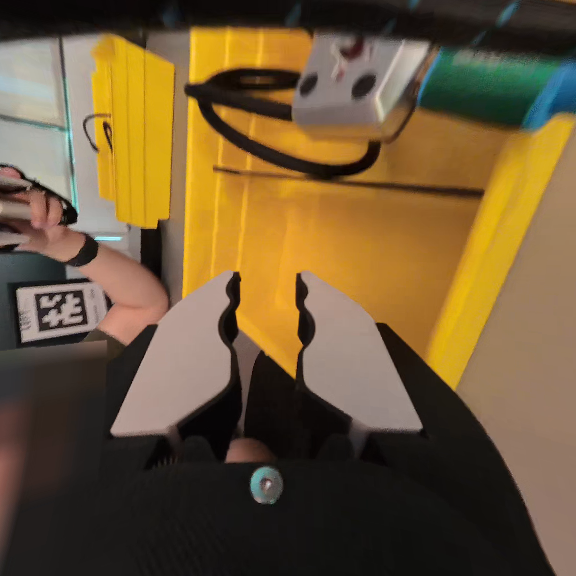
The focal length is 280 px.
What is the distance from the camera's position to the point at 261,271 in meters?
0.289

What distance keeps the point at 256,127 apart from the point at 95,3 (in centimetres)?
22.2

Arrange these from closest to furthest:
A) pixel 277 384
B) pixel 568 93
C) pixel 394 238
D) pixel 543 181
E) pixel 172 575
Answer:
pixel 172 575 < pixel 568 93 < pixel 543 181 < pixel 394 238 < pixel 277 384

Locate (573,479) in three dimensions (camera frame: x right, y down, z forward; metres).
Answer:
(0.138, 0.093, 0.145)

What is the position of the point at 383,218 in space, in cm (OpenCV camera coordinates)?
(6.7, -4.9, 20.5)

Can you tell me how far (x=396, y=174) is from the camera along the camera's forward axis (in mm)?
194

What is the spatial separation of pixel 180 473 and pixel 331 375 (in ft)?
0.139

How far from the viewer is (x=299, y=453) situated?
0.279 m

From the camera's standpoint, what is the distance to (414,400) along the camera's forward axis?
71 millimetres

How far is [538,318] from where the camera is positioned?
0.488ft

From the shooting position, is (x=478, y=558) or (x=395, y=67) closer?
(x=478, y=558)

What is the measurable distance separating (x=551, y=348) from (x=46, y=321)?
1.289 meters

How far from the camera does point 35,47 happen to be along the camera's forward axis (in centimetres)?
203.5

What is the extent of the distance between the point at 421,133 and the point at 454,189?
43mm

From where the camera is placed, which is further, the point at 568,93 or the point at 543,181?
the point at 543,181

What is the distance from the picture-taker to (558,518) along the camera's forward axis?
15.0 centimetres

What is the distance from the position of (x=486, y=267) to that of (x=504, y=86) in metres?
0.059

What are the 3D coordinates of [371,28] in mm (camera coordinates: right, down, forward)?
(13, -42, 47)

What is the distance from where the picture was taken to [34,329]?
0.926 meters

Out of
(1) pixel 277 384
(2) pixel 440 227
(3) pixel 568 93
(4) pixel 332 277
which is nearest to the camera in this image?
(3) pixel 568 93

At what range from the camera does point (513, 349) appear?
15.8 centimetres

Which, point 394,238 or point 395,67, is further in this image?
point 394,238

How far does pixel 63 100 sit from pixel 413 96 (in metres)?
3.251
